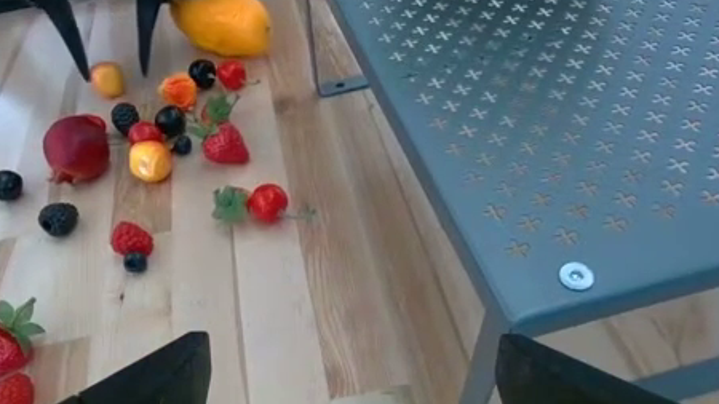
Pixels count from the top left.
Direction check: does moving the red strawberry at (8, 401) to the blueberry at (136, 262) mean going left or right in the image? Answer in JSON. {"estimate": "right"}
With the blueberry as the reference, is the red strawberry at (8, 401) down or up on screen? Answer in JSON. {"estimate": "down"}
